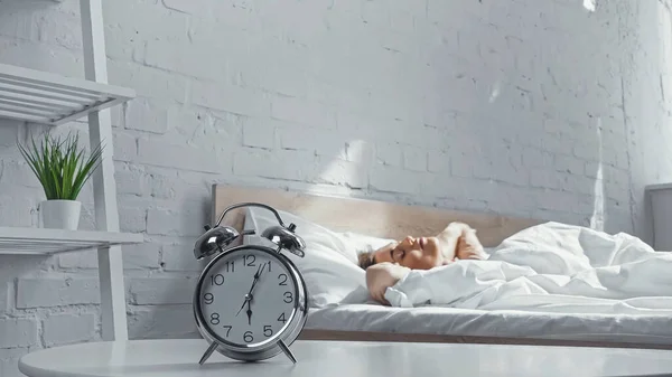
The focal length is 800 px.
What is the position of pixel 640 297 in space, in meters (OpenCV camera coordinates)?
(0.67, 0.24, 1.76)

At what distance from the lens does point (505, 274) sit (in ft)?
6.68

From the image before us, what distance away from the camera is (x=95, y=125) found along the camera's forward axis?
192cm

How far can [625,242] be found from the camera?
240cm

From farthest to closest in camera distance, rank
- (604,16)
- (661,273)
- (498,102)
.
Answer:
(604,16) → (498,102) → (661,273)

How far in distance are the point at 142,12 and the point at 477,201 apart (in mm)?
1565

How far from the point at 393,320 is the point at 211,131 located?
0.89 meters

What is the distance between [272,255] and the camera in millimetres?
912

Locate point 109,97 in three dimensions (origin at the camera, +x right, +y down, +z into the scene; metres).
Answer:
(-0.52, -0.21, 1.83)

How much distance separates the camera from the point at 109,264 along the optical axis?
73.8 inches

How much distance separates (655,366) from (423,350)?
296mm

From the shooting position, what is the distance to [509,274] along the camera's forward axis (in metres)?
2.03

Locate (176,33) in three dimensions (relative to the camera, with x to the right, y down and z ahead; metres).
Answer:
(-0.46, -0.45, 2.32)

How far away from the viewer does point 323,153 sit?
2646 millimetres

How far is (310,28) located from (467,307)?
1.20 m

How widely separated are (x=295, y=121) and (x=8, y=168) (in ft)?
3.06

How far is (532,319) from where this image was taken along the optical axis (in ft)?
5.16

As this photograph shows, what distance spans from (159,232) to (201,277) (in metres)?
1.36

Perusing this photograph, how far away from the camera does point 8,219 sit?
1.92 meters

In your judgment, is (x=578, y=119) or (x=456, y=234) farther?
(x=578, y=119)

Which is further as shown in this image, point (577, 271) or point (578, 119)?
point (578, 119)

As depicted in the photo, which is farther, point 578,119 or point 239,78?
point 578,119

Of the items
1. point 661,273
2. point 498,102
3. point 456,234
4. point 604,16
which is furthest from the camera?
point 604,16
